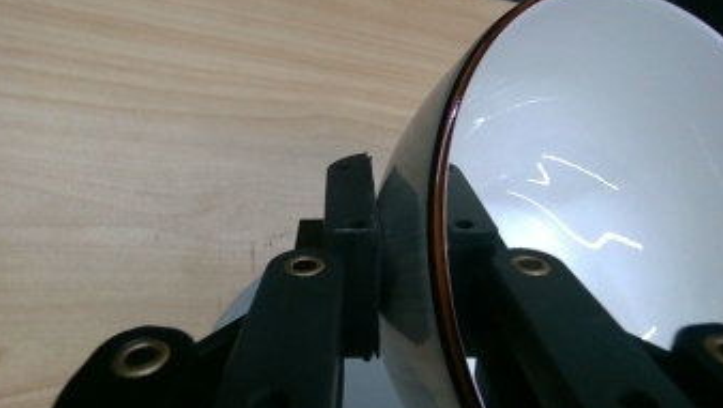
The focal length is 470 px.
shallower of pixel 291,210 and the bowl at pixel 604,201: the bowl at pixel 604,201
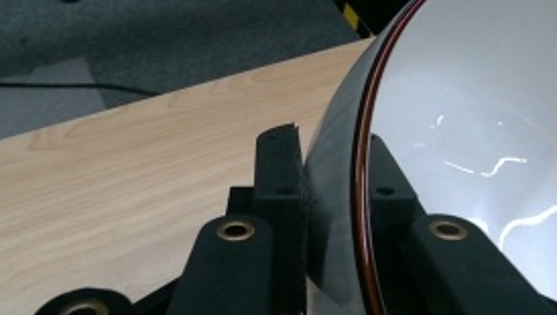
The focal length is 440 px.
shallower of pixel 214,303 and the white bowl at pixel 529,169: pixel 214,303
